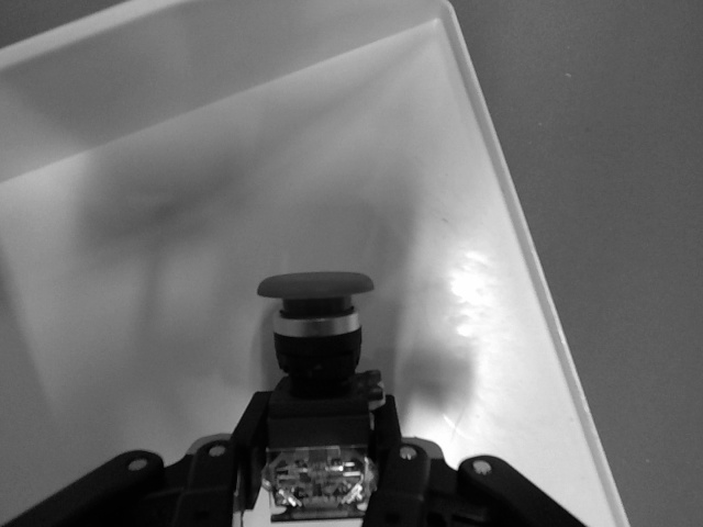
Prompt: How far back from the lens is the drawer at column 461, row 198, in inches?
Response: 6 in

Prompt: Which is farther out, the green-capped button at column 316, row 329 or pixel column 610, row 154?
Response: pixel column 610, row 154

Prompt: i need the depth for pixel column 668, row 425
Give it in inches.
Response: 9 in

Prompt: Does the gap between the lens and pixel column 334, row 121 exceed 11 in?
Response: no

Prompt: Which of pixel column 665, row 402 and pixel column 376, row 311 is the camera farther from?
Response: pixel column 665, row 402

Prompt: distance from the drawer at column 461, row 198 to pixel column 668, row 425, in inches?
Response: 7 in

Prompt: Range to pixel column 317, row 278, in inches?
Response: 5 in

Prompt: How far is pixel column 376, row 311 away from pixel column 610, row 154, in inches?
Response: 7 in

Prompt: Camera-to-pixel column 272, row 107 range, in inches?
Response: 7 in

